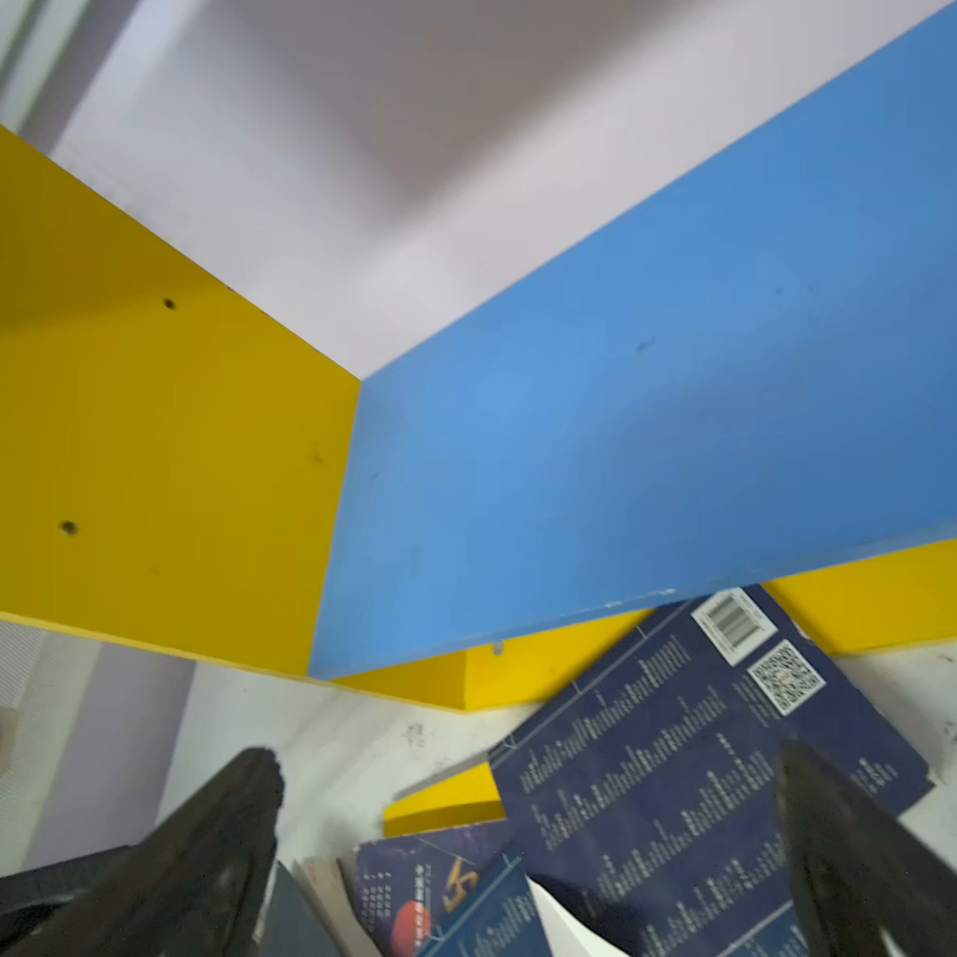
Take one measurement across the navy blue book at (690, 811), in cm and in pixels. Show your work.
Physical size ≈ 16.9 cm
Opposite edges: (578, 917), (840, 671)
Size in the image = √((840 − 578)² + (917 − 671)²) = 359 px
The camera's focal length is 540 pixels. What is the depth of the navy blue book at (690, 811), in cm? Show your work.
Depth = focal length × physical size ÷ size in the image = 540 × 16.9 ÷ 359 = 25.4 cm
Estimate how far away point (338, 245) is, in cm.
46.6
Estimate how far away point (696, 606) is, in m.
0.306
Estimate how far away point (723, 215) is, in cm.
24.8
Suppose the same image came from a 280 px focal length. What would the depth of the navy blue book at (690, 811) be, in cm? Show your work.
Depth = focal length × physical size ÷ size in the image = 280 × 16.9 ÷ 359 = 13.2 cm
